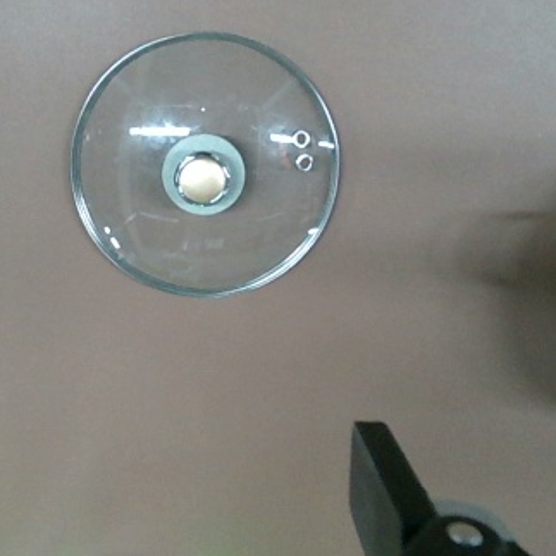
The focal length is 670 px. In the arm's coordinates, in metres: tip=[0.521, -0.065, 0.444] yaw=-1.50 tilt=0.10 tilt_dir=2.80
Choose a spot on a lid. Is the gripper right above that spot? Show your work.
Lid: at (205, 138)
Where the gripper would land: (205, 193)
Error right in the image ~ 0.000 m
Error up in the image ~ 0.044 m
Image right, in the arm's axes = (cos(yaw), sin(yaw)) = (cos(-1.50), sin(-1.50)) = (0.071, -0.997)
Image up, in the arm's axes = (-sin(yaw), cos(yaw)) = (0.997, 0.071)
Move = error right * image right + error up * image up = 0.000 * (0.071, -0.997) + 0.044 * (0.997, 0.071) = (0.044, 0.003) m
Target = tip + move = (0.521, -0.065) + (0.044, 0.003) = (0.565, -0.062) m
Distance to move = sqrt(0.044**2 + 0.003**2) = 0.044 m
Lined up (within 0.02 m)? 0.044 >= 0.02, so no
